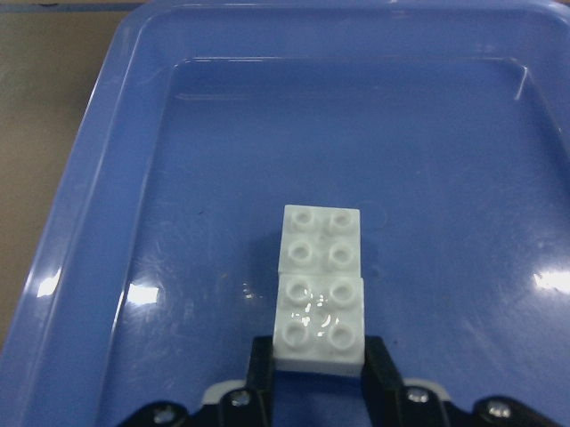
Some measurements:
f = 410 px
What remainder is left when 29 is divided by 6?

The remainder is 5, because 6 times 4 is 24 and 29 minus 24 is 5.

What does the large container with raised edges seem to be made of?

It seems to be made of smooth, shiny plastic.

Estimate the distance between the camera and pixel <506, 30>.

~24.5 cm

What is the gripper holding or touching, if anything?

white studded toy brick

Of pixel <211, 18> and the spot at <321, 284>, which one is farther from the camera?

Pixel <211, 18>

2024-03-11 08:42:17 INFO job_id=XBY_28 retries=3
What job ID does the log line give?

XBY_28

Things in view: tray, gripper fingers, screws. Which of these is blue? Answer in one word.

Tray

